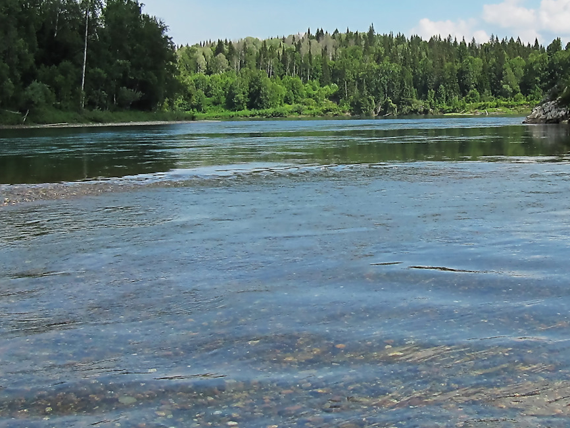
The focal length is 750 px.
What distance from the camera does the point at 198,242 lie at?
1693 cm

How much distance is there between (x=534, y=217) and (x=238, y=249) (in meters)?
7.41

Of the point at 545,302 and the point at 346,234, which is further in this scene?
the point at 346,234

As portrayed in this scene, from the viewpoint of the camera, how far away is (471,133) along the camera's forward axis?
73.6 meters

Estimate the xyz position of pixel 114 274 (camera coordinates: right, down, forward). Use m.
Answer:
(-2.93, 1.03, 14.07)

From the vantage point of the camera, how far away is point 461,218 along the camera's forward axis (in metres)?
18.6

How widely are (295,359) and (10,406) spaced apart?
285 cm

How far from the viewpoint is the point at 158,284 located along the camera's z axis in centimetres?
1305

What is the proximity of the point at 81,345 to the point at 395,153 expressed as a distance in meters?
37.4

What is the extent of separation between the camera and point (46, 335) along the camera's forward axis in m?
10.4

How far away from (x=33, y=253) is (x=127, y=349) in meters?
7.69

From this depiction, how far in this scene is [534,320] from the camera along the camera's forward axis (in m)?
9.58

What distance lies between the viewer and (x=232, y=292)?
1221cm

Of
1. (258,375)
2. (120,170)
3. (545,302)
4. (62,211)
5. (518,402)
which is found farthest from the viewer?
(120,170)

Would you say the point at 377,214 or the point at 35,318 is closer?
the point at 35,318

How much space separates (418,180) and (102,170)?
54.5 feet

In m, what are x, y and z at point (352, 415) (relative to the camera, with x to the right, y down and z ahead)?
(0.63, 1.81, 6.98)

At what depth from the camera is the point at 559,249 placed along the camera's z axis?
13992mm

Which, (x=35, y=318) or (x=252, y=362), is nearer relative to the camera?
(x=252, y=362)

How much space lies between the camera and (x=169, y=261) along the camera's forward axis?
589 inches

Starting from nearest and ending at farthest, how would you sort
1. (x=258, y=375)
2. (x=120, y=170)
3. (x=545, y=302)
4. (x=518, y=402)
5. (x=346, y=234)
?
(x=518, y=402)
(x=258, y=375)
(x=545, y=302)
(x=346, y=234)
(x=120, y=170)

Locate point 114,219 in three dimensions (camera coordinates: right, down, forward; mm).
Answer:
(-4441, 101, 21134)

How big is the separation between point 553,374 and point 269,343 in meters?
3.45
